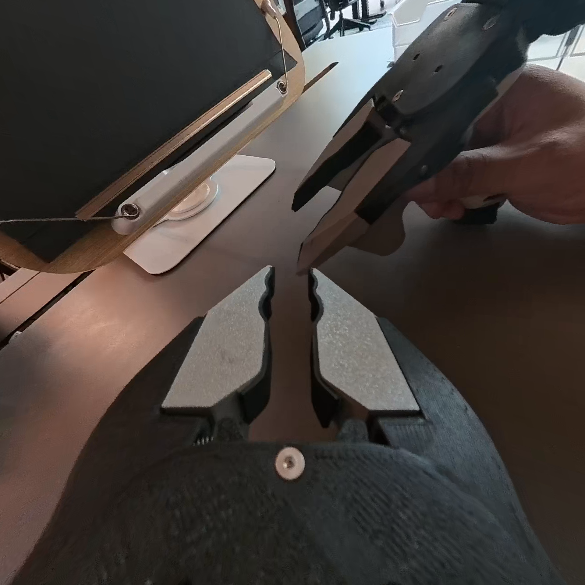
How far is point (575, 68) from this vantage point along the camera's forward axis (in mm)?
205

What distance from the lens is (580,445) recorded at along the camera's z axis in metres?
0.115

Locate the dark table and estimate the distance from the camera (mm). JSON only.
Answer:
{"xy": [459, 316], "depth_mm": 163}

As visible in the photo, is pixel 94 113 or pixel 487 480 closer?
pixel 487 480

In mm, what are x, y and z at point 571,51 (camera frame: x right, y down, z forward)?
(224, -194, 197)

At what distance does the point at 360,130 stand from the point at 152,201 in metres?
0.159

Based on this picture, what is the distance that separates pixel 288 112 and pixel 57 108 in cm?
36.8

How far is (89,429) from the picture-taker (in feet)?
0.648

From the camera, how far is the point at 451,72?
0.363ft

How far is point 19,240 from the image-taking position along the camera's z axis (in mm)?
159

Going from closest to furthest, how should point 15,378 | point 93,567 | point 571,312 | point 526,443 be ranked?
1. point 93,567
2. point 526,443
3. point 571,312
4. point 15,378

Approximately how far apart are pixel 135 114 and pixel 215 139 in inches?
2.31

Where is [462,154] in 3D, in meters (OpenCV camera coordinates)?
(0.093, -0.076, 0.135)

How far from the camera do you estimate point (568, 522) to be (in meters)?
0.104

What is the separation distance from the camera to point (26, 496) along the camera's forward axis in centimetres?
18.1

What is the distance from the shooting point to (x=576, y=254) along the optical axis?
6.41 inches

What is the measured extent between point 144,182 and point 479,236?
26.4 centimetres

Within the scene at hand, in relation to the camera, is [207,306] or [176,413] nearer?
[176,413]
